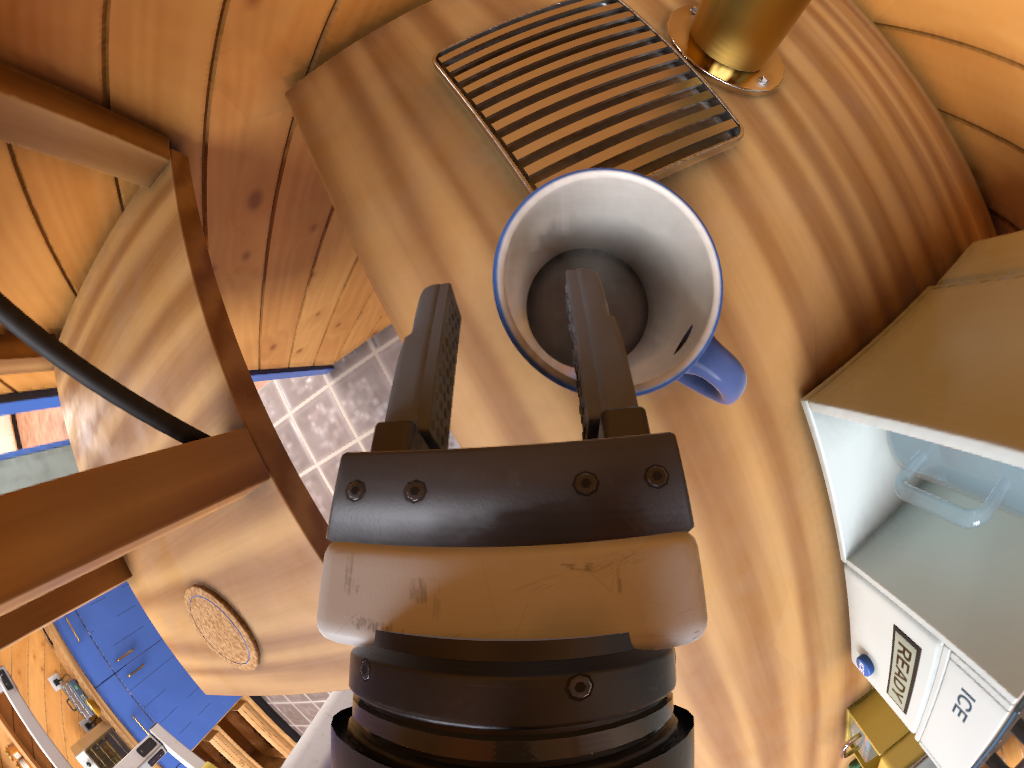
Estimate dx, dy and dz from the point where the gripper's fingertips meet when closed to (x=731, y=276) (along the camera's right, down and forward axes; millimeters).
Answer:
(134, -35, 76)

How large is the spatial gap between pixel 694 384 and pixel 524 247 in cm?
10.2

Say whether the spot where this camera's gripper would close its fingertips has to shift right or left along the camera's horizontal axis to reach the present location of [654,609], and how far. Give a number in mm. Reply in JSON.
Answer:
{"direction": "right", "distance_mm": 23}

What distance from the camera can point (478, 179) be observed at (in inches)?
8.42

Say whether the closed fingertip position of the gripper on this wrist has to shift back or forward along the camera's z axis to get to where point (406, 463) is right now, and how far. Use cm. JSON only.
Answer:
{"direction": "back", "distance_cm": 5.4}

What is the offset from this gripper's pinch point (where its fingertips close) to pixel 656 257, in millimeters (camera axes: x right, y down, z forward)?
(67, -28, 36)

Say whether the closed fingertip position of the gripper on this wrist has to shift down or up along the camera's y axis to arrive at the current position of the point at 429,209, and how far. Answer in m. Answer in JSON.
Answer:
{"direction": "up", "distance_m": 0.078}

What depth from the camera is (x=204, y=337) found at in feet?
0.636

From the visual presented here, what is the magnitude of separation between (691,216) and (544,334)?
0.360ft

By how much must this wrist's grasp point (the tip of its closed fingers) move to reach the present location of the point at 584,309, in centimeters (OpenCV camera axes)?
(2.1, 0.9, -2.1)

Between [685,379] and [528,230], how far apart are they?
10.4 cm

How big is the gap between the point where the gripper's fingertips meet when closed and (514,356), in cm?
9.4

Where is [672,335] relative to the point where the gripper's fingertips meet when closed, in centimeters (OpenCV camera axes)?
(6.7, 1.0, 2.4)

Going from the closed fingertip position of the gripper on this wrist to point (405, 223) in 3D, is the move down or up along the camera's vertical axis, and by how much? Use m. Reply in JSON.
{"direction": "up", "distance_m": 0.070}

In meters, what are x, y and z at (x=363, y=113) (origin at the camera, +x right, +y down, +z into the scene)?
(-0.107, -0.195, 0.217)

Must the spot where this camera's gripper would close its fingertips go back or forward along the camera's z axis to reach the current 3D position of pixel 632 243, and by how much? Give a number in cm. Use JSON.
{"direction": "forward", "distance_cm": 4.5}

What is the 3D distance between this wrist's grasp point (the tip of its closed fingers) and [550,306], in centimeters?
8.6

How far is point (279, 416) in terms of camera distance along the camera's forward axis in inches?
48.12

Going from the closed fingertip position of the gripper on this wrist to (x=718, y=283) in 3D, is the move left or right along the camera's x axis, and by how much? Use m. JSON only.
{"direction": "right", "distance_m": 0.070}

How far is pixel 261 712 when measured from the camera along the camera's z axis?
51.65 inches
